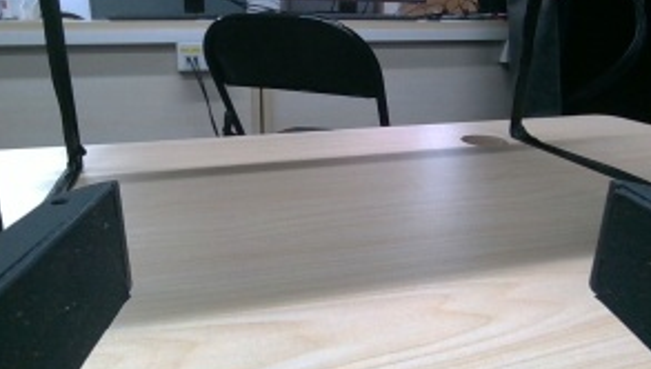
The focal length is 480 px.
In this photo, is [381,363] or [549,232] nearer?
[381,363]

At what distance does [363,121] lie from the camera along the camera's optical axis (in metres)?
1.740

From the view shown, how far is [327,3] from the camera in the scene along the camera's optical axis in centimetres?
191.7

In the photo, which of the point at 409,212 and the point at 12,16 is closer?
the point at 409,212

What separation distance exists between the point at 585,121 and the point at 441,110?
3.735ft

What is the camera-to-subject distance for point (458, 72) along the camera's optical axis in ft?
5.803

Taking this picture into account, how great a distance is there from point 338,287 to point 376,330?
0.139 feet

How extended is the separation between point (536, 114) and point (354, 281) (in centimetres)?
143.6

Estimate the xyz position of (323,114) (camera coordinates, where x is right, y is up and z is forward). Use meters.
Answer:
(-0.009, 0.247, 1.697)

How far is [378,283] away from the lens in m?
0.295

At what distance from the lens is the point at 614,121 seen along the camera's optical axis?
2.229 ft

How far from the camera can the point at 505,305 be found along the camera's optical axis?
0.275 m

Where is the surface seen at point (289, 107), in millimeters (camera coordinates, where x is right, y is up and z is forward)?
(-123, 265, 1658)

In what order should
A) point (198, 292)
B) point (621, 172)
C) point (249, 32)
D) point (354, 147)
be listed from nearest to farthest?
point (198, 292), point (621, 172), point (354, 147), point (249, 32)

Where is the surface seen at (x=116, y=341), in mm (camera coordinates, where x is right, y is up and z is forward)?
(-105, -79, 243)

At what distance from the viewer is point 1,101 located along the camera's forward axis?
4.578ft

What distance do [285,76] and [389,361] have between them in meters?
1.004

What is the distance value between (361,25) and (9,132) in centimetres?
117.2

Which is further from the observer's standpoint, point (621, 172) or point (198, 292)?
point (621, 172)

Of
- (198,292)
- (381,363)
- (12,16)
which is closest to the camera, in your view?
(381,363)

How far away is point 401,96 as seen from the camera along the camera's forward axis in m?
1.745

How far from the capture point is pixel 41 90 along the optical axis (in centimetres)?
141.8

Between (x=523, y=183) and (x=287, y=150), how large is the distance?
244mm
